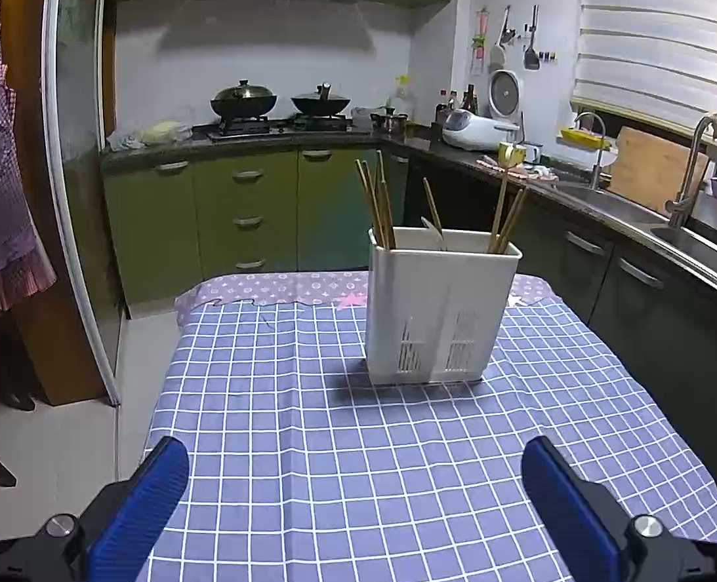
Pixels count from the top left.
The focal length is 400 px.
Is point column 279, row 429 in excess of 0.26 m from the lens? yes
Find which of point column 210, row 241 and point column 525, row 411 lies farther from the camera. point column 210, row 241
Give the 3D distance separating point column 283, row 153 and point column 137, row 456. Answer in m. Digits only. 1.361
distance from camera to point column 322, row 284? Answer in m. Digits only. 0.628
